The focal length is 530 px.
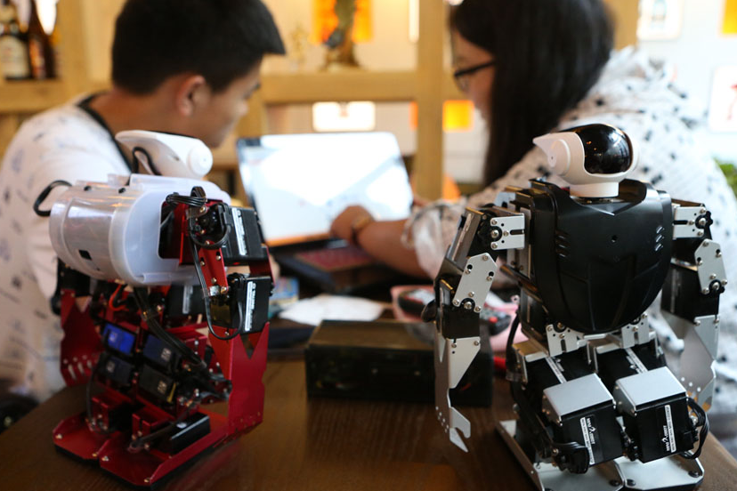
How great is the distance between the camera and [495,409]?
0.70 meters

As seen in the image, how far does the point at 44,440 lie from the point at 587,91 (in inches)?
42.8

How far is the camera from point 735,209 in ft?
3.23

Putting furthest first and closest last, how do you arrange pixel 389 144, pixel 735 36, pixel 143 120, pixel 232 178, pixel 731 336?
pixel 735 36, pixel 232 178, pixel 389 144, pixel 143 120, pixel 731 336

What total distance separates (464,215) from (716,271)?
0.96ft

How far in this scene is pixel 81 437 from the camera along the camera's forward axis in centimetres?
63

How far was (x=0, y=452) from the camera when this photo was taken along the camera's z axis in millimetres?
610

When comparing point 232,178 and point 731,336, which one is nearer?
point 731,336

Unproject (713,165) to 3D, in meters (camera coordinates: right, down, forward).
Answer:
(0.65, -0.15, 0.99)

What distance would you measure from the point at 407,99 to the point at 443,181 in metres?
0.30

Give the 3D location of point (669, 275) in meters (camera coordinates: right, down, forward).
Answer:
(0.37, 0.04, 0.64)

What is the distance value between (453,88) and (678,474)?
133cm

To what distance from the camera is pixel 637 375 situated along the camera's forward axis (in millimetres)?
569

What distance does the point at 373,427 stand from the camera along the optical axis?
666mm

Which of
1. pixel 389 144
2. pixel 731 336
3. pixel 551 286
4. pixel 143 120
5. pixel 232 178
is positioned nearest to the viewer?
pixel 551 286

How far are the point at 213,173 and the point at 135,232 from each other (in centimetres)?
166

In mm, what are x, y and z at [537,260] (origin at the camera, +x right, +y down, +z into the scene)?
(174, 15, 543)

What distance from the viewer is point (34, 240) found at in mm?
897

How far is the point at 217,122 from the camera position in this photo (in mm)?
1155

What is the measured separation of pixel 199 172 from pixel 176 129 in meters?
0.59

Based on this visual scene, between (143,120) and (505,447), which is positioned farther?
(143,120)

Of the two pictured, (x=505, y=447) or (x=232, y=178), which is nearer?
(x=505, y=447)

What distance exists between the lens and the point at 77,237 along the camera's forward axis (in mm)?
571
